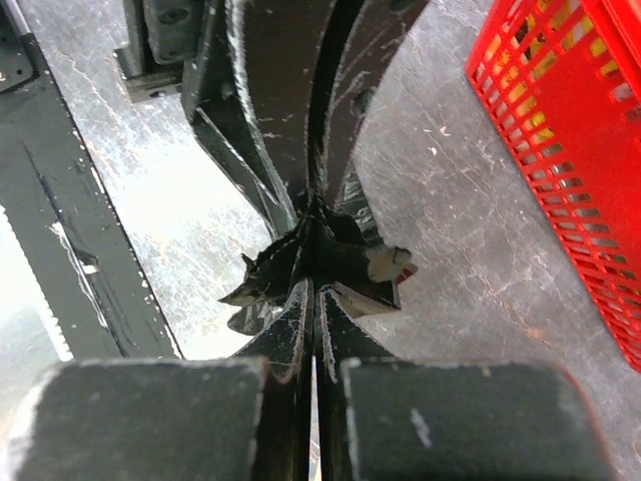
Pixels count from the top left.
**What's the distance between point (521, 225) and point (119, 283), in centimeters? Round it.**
45 centimetres

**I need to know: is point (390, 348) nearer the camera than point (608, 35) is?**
no

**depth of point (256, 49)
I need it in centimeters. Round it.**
8 centimetres

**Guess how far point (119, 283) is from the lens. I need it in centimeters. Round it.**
44 centimetres

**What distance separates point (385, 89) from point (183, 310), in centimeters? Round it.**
33 centimetres

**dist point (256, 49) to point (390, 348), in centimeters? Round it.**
40 centimetres

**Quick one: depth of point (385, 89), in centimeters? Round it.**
43 centimetres

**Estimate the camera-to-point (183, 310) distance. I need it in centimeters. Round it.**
44 centimetres

